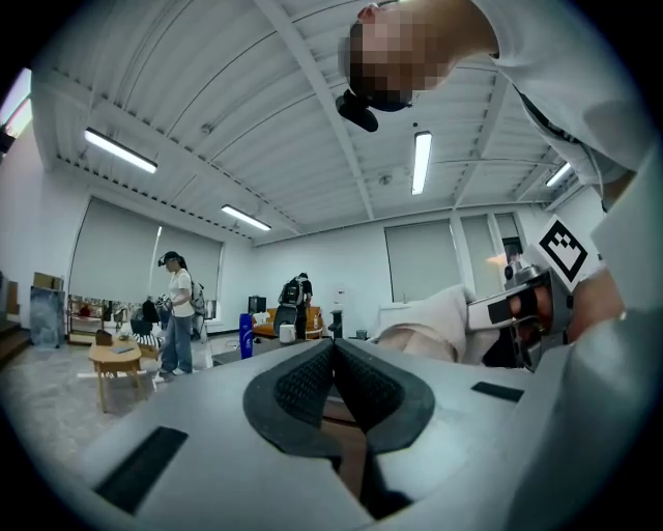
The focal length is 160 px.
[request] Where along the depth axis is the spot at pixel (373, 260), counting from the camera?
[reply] 12.5 feet
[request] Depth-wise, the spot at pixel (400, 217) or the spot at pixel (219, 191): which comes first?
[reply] The spot at pixel (219, 191)
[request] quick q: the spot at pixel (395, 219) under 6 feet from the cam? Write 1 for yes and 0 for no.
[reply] 0
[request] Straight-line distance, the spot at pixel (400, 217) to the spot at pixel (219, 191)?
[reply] 13.8 feet
